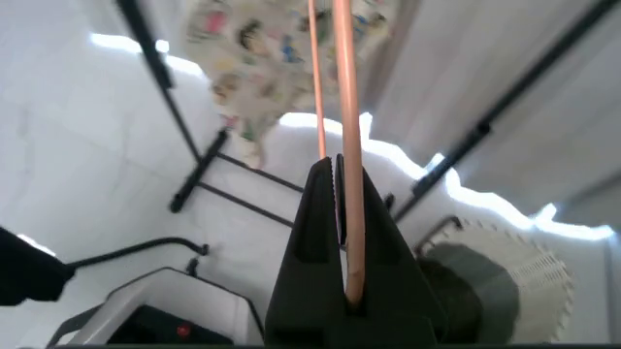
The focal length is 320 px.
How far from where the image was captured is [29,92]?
130.2 cm

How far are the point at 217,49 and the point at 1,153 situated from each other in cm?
128.5

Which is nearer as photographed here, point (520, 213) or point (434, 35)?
point (434, 35)

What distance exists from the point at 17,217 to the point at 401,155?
4.752 feet

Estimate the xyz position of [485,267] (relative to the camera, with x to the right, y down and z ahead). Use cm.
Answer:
(53.4, 28.7, 93.4)

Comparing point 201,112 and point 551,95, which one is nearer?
point 551,95

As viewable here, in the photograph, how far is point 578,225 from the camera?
4.138ft

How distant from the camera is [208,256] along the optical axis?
1099 millimetres

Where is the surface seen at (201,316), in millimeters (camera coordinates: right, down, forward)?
(-278, 373, 798)

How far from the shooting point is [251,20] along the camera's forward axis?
41.1cm

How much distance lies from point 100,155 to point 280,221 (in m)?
0.76

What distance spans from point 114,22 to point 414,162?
1.56 m

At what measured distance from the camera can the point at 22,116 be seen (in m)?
1.25

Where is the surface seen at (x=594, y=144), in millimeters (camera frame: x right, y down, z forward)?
(922, -88, 994)

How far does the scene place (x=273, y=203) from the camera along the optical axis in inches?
48.18

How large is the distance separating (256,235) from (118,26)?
4.022 feet

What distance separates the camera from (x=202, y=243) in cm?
111.8

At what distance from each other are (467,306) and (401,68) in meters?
0.82

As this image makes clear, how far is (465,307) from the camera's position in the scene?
0.99 m

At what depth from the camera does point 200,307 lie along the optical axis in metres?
0.81

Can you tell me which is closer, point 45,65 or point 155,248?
point 155,248
